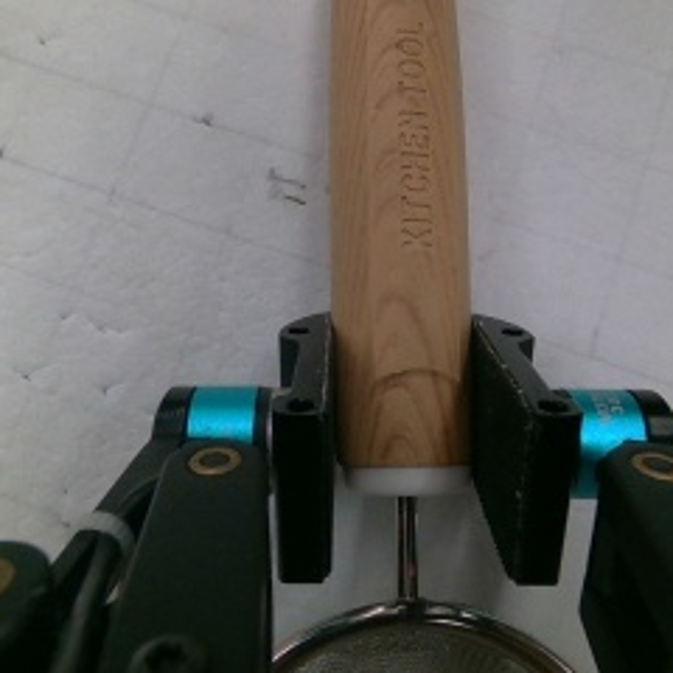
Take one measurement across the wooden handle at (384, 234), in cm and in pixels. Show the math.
Physical size ≈ 1.9 cm
Edge pixels: (332, 234), (466, 234)
Apparent size = 466 − 332 = 134 px
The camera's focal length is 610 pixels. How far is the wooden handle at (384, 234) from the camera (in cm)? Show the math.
Distance from the camera = focal length × physical size ÷ apparent size = 610 × 1.9 ÷ 134 = 8.6 cm
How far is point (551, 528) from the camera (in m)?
0.072
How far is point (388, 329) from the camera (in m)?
0.082
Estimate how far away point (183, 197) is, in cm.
11.5
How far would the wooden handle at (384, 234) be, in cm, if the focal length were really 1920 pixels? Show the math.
Distance from the camera = focal length × physical size ÷ apparent size = 1920 × 1.9 ÷ 134 = 27.2 cm
